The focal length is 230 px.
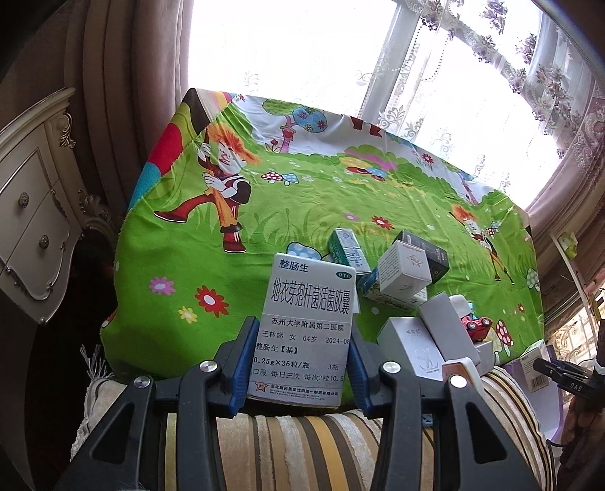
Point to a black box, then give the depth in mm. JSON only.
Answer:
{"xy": [431, 250], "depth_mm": 293}

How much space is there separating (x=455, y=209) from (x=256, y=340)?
628 mm

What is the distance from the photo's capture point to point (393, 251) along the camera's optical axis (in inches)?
8.68

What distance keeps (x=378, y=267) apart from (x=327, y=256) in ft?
0.23

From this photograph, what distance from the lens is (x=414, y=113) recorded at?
560 mm

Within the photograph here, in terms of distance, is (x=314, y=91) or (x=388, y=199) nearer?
(x=388, y=199)

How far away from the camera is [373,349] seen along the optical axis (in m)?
0.09

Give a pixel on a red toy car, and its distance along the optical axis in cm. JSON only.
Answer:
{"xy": [477, 325], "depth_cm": 22.9}

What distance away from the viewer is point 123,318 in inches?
6.31

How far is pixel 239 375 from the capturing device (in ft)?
0.25

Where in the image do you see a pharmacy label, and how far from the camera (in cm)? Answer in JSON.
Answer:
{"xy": [306, 332], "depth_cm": 9.9}

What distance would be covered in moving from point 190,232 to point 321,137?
17.71 inches

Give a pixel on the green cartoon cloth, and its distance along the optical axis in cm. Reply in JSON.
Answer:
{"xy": [182, 272], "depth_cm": 20.5}

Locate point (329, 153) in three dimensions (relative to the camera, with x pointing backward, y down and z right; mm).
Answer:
(-509, -257, 73)

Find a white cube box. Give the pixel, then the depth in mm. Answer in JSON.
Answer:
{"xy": [402, 273], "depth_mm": 200}

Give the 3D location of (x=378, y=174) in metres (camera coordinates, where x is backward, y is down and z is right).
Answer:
(-0.499, -0.204, 0.189)

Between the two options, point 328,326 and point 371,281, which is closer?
point 328,326

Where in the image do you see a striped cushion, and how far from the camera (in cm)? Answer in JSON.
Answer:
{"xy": [303, 446], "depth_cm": 11.7}

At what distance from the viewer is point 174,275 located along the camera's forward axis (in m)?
0.20

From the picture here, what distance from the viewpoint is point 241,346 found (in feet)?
0.29

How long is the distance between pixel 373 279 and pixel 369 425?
156 millimetres

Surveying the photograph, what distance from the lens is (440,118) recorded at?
556 mm

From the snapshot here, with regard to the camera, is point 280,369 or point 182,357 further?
point 182,357
